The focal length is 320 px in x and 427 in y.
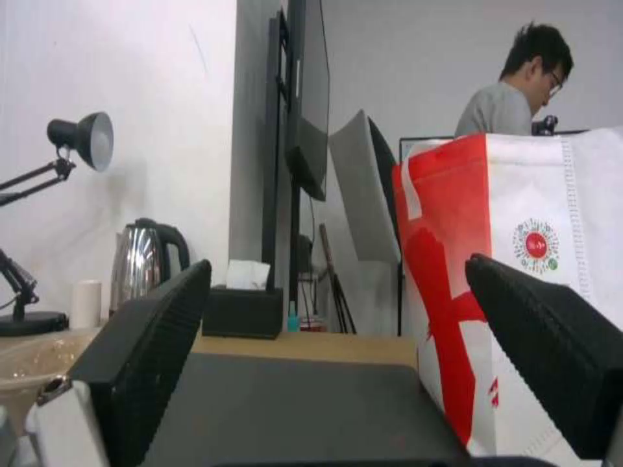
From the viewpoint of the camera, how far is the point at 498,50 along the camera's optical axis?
3195 mm

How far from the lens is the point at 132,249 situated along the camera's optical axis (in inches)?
34.00

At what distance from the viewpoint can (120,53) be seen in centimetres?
104.1

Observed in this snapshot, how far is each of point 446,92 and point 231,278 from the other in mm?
3127

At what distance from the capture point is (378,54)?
136.40 inches

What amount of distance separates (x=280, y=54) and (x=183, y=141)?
1.349 feet

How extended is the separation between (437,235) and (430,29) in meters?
3.556

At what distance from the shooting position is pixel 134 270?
0.858m

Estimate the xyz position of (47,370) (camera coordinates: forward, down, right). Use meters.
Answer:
(0.441, 0.141, -0.376)

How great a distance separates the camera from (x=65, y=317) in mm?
878

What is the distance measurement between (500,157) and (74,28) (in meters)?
1.331

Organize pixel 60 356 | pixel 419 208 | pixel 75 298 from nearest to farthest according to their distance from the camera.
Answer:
pixel 419 208, pixel 60 356, pixel 75 298

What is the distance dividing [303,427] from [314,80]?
0.924 m

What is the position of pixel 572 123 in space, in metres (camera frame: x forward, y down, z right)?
(3.051, -0.824, 2.502)

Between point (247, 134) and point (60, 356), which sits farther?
point (247, 134)

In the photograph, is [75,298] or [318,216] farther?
[318,216]

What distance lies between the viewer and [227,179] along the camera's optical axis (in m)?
0.982

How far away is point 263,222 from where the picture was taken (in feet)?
3.628

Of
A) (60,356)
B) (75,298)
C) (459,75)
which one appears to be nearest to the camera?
(60,356)

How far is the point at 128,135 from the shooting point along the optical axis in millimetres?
1027

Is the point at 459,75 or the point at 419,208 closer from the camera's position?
the point at 419,208

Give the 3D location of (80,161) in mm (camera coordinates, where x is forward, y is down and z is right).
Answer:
(1045, -189, -784)

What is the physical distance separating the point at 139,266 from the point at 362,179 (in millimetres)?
1365
